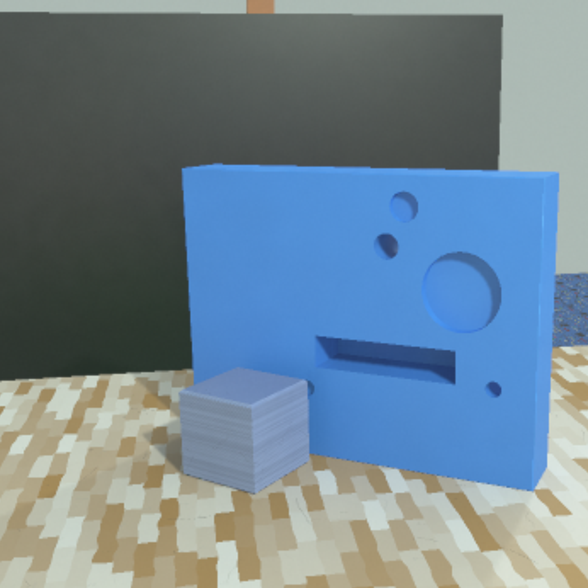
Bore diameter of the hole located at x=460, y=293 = 4.3 cm
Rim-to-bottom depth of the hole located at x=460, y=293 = 0.6 cm
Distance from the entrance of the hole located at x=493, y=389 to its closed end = 0.8 cm
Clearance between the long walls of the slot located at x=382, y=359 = 1.9 cm
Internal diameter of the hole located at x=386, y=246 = 1.4 cm
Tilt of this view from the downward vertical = 78°
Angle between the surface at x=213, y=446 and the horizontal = 90°
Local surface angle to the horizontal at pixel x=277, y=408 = 90°
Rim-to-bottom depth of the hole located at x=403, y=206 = 0.4 cm
